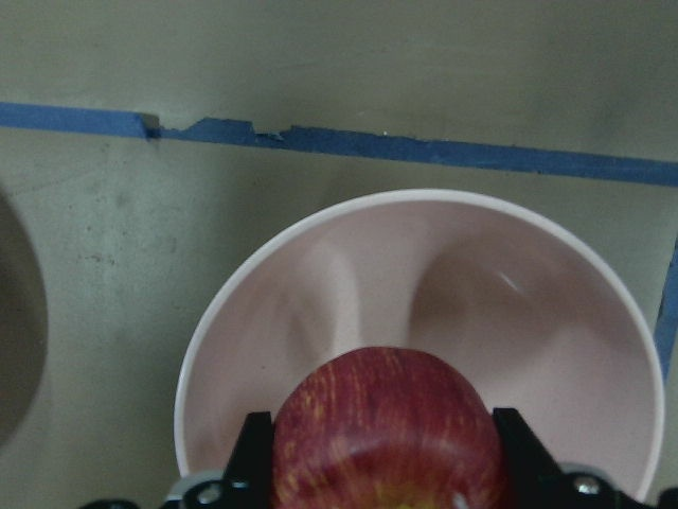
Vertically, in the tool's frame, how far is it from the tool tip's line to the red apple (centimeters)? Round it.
Approximately 2cm up.
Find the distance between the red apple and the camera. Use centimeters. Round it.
The red apple sits about 12cm away.
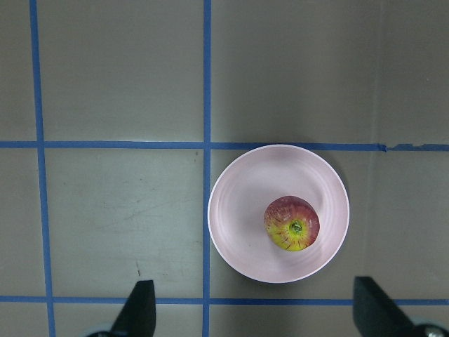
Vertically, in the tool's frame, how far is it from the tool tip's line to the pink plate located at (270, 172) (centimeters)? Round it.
Approximately 2cm up.
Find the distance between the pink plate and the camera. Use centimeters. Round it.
The pink plate sits about 47cm away.
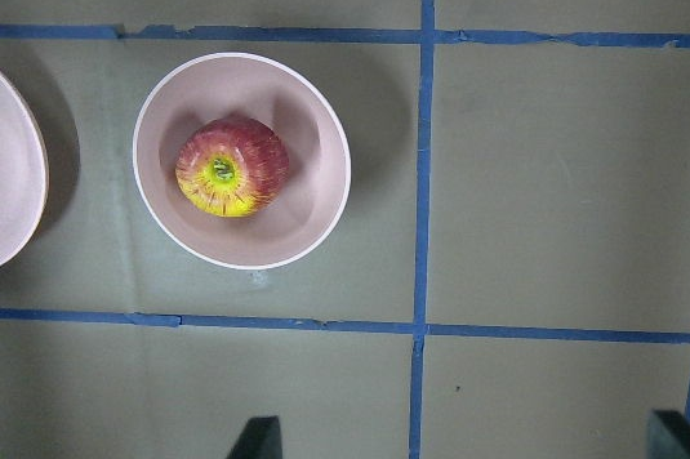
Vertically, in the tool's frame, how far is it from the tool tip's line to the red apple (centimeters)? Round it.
Approximately 7cm up.
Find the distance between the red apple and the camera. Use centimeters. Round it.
The red apple sits about 40cm away.
